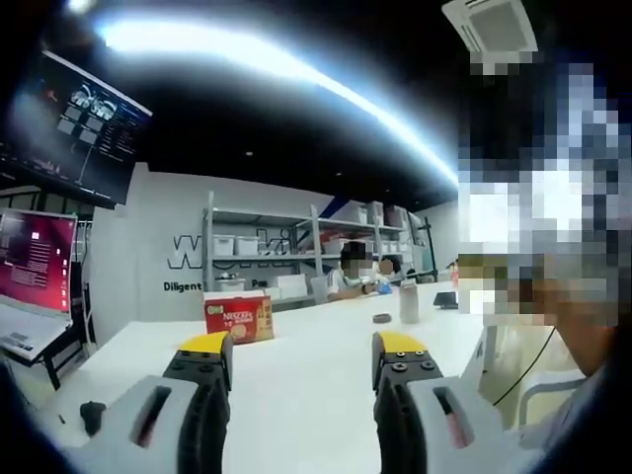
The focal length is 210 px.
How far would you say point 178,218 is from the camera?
247.4 cm

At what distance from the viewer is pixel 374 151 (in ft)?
9.534

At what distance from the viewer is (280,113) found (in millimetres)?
2038

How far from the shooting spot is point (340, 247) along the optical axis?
330.6cm

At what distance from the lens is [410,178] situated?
3.747 meters

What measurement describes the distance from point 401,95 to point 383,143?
999mm

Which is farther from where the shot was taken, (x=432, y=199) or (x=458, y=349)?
(x=432, y=199)

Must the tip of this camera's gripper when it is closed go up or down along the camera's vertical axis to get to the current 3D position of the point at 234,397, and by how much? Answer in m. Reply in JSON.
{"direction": "down", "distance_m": 0.252}

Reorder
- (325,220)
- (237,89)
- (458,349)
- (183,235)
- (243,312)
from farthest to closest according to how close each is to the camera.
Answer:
(325,220), (183,235), (237,89), (243,312), (458,349)

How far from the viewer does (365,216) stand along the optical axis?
3879 millimetres

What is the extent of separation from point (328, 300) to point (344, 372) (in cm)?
147.0

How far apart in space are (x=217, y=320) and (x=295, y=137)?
8.048 feet

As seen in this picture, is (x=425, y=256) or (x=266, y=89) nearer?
(x=266, y=89)

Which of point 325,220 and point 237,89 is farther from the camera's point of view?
point 325,220

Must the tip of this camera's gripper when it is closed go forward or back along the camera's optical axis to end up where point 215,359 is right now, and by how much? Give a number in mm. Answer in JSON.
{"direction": "back", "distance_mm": 45}

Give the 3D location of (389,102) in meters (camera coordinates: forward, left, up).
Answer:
(1.862, -0.906, 1.541)

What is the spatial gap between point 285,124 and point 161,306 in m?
2.785

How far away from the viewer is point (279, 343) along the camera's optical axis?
2.159 feet

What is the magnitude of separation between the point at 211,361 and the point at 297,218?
2.986 m

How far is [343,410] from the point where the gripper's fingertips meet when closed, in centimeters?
26.3

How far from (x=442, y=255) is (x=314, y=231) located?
365.2cm

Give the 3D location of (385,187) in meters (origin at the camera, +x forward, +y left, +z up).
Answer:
(4.053, -1.585, 1.075)

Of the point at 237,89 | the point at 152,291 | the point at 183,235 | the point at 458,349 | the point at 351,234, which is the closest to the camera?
the point at 458,349

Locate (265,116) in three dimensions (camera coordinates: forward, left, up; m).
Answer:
(2.038, 0.499, 1.389)

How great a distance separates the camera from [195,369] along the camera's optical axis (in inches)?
2.65

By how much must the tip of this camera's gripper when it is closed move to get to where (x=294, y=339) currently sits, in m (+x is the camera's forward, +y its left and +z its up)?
(0.577, 0.050, -0.316)

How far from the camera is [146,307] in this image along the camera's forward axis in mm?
1975
